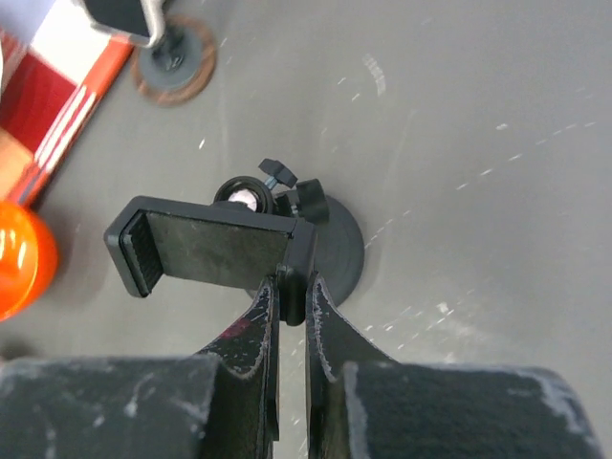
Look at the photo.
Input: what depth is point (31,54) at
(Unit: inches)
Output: 16 inches.
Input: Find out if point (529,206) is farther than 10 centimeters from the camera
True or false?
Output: True.
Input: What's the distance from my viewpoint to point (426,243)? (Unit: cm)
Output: I'd say 32 centimeters.
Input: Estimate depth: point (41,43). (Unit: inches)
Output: Around 16 inches.
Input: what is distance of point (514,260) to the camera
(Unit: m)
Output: Roughly 0.31 meters from the viewpoint.
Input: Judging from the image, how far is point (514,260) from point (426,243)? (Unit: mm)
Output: Around 73 millimeters.
